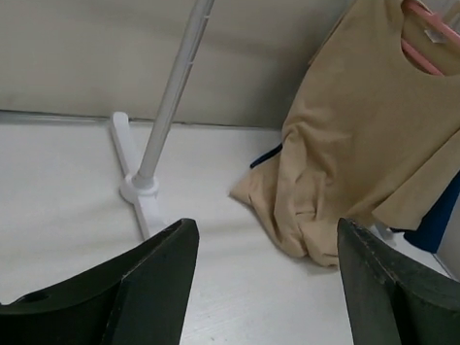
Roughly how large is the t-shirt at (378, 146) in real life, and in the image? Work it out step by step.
True size ≈ 45.2 cm
Edge pixels: (310, 257), (452, 28)
Size in the image = √((452 − 310)² + (257 − 28)²) = 269 px
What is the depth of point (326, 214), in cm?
72.9
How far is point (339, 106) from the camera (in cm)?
76.3
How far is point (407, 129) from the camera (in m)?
0.674
